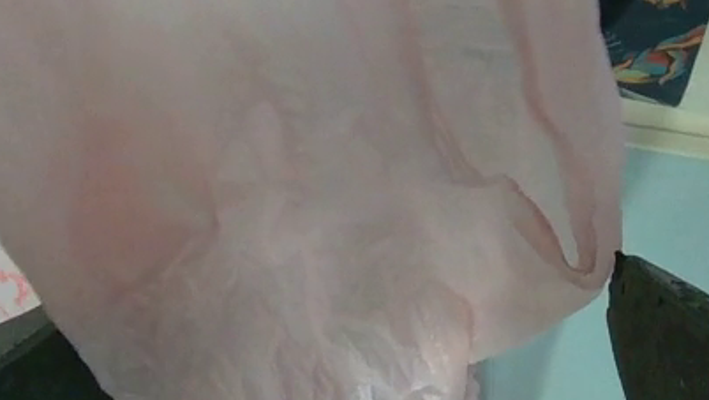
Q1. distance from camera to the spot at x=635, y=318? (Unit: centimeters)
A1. 13.2 centimeters

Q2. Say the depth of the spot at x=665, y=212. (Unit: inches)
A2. 15.4 inches

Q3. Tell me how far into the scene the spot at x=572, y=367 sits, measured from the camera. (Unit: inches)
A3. 14.9 inches

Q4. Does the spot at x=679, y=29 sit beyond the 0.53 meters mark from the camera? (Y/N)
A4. N

